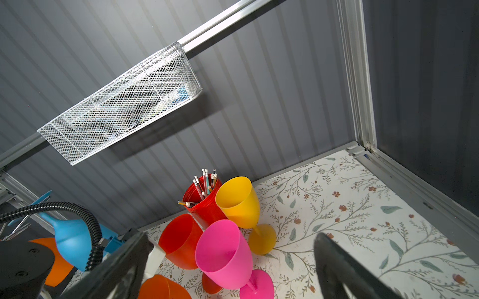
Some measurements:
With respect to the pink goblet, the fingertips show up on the right side of the frame.
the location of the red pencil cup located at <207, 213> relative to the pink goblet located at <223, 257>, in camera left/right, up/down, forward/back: 1.8 inches to the left, 1.7 inches up and 3.6 inches forward
